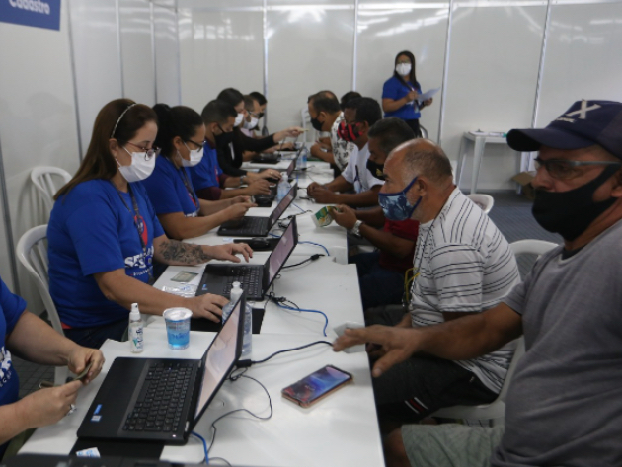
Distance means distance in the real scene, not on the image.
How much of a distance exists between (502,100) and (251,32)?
3582 mm

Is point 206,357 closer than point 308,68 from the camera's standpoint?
Yes

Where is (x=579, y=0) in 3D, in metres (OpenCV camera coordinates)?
(3.46, -3.01, 6.51)

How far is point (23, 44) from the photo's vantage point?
3.15m

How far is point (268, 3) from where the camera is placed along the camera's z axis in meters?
6.88

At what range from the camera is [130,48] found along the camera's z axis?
529cm

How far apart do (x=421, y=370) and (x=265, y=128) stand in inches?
223

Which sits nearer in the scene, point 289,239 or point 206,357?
point 206,357

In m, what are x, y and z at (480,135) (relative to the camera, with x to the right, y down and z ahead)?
(2.23, -1.29, 6.64)

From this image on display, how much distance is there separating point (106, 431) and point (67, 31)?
11.5 ft

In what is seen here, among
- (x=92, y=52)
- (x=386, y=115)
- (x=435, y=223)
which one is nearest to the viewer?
(x=435, y=223)

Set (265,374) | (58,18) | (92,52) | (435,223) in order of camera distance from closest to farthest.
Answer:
(265,374) → (435,223) → (58,18) → (92,52)

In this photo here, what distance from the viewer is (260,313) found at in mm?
1829

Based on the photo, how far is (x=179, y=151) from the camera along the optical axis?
8.88ft

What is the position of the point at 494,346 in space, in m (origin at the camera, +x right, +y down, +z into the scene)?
(0.55, 0.34, 1.52)

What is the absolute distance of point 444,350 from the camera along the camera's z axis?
1.55 meters

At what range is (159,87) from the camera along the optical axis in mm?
6367

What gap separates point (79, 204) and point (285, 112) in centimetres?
571

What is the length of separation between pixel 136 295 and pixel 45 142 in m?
2.28

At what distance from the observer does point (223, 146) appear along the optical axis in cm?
425

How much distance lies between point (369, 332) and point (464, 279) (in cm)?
41

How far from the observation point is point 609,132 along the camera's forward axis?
113 cm

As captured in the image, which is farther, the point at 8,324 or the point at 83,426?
the point at 8,324
